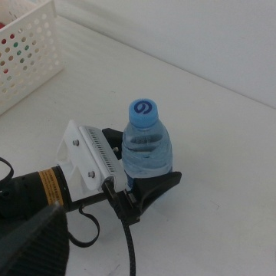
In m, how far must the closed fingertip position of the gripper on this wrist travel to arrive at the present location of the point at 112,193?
0.245

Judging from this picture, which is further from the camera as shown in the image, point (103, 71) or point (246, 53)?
point (103, 71)

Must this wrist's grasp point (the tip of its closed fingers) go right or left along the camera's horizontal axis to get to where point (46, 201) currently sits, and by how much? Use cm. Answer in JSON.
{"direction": "left", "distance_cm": 11.2}

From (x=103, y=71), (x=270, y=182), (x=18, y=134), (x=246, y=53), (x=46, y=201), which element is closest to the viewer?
(x=46, y=201)

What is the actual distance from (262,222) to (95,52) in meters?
0.451

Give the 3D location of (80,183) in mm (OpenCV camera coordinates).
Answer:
(-63, 51, 388)

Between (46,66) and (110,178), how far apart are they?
0.348m

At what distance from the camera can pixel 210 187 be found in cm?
50.7

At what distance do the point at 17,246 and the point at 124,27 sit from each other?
64.2cm

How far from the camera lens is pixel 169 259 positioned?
445 mm

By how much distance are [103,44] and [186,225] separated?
421mm

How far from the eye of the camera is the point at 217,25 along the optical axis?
0.539m

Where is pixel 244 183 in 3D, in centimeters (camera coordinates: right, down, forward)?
(15.7, 6.8, 50.8)

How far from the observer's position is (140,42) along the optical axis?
0.685 meters

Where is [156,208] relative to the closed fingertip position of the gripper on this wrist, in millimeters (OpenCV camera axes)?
(14, 68, 373)

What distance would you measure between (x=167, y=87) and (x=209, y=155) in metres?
0.166

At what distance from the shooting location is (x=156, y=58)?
688 mm

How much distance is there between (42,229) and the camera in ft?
0.320

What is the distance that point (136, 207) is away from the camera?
40.0cm

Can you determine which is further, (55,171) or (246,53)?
(246,53)

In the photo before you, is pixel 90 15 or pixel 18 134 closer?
pixel 18 134

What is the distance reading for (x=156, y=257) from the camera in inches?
17.66

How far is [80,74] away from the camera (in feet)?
2.180

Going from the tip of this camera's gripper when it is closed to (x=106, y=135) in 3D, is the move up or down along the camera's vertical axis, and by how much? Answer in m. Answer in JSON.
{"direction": "up", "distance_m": 0.034}

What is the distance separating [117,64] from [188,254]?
1.285 ft

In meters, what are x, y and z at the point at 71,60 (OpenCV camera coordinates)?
(-0.130, -0.153, 0.691)

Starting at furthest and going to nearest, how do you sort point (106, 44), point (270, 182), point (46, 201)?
1. point (106, 44)
2. point (270, 182)
3. point (46, 201)
